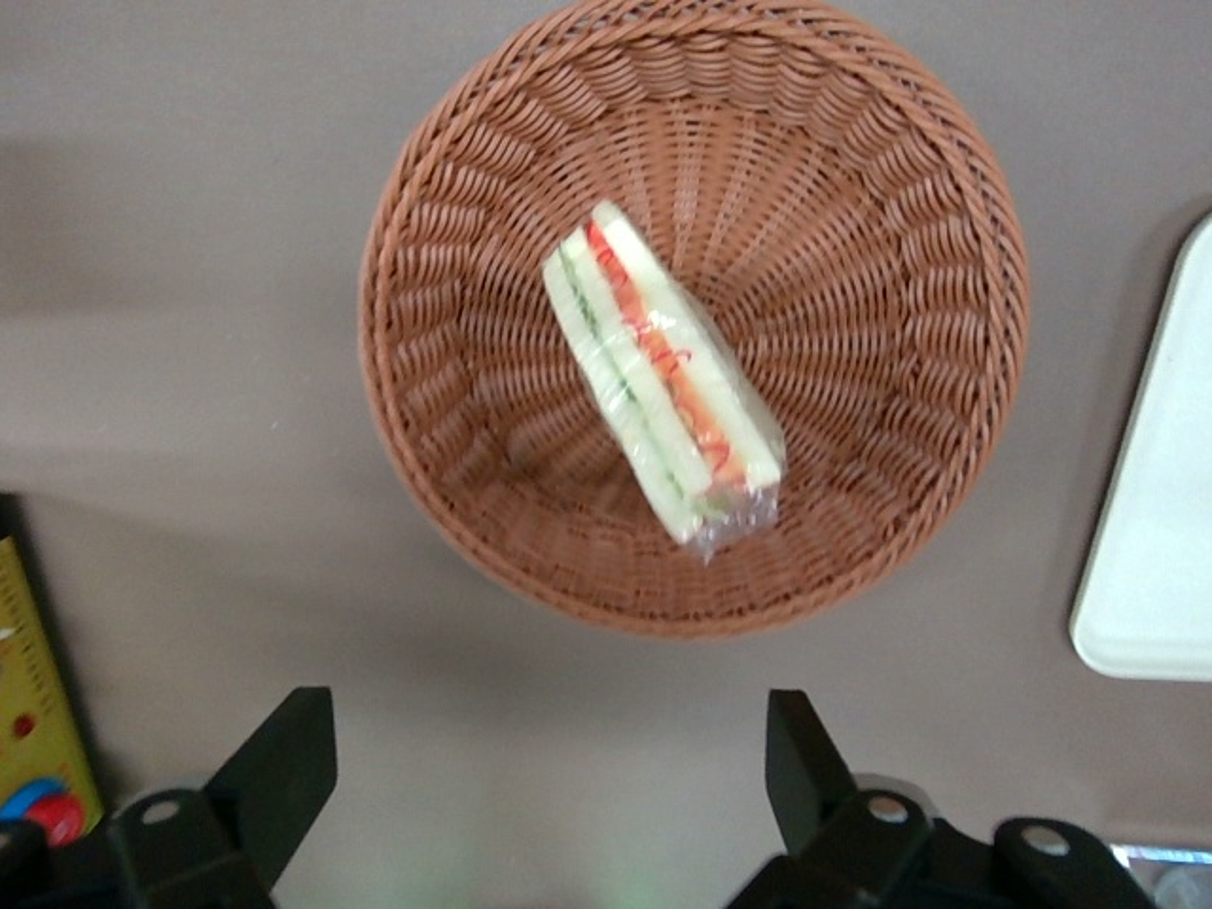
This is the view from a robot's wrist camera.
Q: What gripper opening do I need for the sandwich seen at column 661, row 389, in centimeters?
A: Approximately 5.7 cm.
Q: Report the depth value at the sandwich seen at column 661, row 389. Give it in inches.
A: It's roughly 11.3 in from the lens.
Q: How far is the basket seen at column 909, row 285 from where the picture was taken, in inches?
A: Approximately 13.6 in.
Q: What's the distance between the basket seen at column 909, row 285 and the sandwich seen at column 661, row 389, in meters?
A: It's about 0.145 m.
